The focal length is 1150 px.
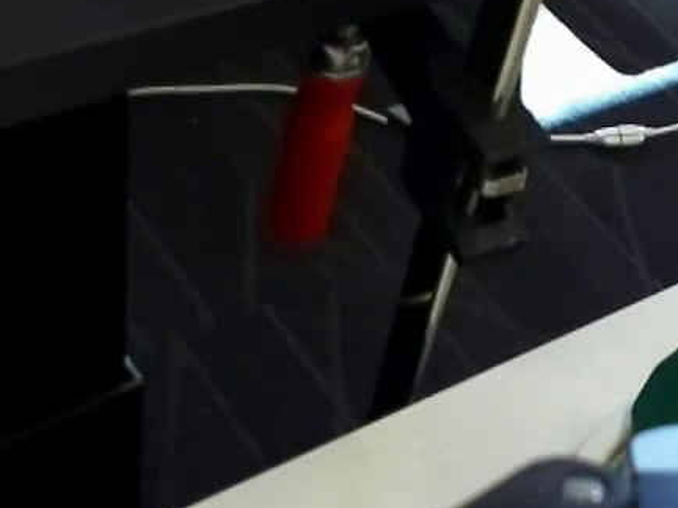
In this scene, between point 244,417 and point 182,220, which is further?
point 182,220

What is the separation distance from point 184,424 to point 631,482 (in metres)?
1.188

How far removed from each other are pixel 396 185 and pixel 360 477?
48.57 inches

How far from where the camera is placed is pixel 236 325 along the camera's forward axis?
137.3 cm

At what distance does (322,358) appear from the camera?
1357 millimetres

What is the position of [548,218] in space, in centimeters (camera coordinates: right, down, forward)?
(28.8, -4.9, 156.7)

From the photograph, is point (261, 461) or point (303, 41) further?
point (261, 461)

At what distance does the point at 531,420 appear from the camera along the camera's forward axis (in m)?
0.364

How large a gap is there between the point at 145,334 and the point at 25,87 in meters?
1.138

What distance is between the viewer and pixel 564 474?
4.66 inches

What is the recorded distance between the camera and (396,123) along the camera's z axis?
5.401ft

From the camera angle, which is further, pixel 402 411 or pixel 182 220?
pixel 182 220

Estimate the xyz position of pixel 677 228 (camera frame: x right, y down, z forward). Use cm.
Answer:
(48.1, -3.8, 159.6)

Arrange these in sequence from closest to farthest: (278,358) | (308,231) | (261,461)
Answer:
(308,231)
(261,461)
(278,358)

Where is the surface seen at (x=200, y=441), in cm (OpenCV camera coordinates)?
(-14.3, 20.0, 126.9)

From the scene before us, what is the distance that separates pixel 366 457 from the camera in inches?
13.63

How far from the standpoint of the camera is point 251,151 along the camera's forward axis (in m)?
1.572

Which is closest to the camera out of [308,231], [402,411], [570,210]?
[402,411]

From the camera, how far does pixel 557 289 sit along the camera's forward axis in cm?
148.2

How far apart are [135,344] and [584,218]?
2.063 feet

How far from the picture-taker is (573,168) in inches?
64.73

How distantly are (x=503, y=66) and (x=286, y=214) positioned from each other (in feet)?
0.486

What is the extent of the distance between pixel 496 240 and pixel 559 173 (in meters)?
1.340
